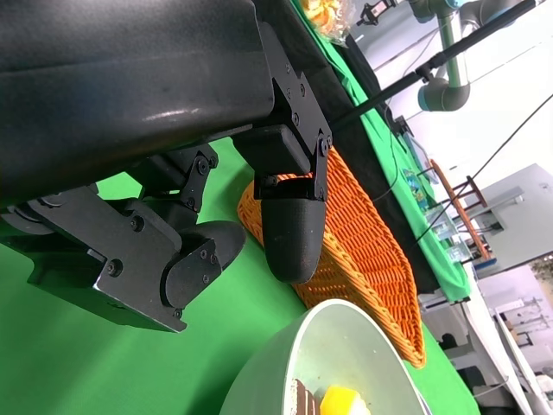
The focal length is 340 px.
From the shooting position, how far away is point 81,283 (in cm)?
8.9

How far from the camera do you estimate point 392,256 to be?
509 mm

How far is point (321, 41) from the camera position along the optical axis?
2.752 feet

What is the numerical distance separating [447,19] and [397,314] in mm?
1197

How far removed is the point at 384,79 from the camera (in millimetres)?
1791

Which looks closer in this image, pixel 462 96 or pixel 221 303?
pixel 221 303

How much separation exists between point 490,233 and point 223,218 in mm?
1382

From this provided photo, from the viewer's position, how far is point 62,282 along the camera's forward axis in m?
0.092

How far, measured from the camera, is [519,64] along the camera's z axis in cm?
170.4

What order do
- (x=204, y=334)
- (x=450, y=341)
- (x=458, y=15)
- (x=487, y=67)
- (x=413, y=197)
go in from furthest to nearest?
(x=450, y=341)
(x=487, y=67)
(x=458, y=15)
(x=413, y=197)
(x=204, y=334)

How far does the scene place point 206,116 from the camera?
0.280ft

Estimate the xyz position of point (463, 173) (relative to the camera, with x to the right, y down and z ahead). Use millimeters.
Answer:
(1048, -203, 1948)

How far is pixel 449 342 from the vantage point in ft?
6.446

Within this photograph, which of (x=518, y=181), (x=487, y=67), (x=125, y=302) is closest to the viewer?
(x=125, y=302)

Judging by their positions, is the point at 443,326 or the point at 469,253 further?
the point at 443,326

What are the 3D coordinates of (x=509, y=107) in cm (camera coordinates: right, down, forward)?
(120.9, -53.7, 178.1)

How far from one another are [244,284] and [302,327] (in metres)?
0.139

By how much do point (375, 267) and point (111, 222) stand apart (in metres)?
0.466

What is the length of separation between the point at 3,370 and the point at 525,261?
4.738ft

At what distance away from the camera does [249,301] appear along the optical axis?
315 millimetres

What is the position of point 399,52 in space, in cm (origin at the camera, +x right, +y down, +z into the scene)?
(59.5, -79.4, 170.8)

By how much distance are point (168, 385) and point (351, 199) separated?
1.109 ft

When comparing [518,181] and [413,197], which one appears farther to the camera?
[518,181]
